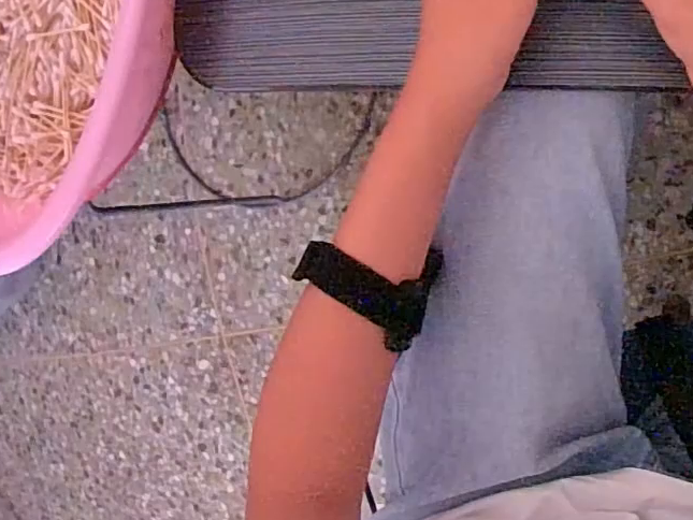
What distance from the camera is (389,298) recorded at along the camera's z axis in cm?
31.9

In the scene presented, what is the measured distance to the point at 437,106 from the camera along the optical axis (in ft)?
0.922

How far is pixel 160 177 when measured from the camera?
980 millimetres

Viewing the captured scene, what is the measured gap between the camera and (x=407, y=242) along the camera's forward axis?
0.308m

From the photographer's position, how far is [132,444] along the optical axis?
1072mm

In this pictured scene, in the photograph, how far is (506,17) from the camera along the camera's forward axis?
0.261m

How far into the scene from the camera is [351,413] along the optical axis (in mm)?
317

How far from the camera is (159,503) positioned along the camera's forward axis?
1077 mm

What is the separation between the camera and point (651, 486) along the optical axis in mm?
363

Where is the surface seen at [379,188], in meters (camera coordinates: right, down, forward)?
(0.015, -0.032, 0.299)

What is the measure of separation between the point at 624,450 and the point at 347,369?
0.690 feet

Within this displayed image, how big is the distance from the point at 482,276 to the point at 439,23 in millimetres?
145

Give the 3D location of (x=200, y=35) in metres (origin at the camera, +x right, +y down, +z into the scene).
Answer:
(-0.098, -0.126, 0.383)

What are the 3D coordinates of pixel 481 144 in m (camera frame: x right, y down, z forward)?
(0.072, -0.061, 0.342)

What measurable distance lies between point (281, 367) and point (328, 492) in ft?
0.209
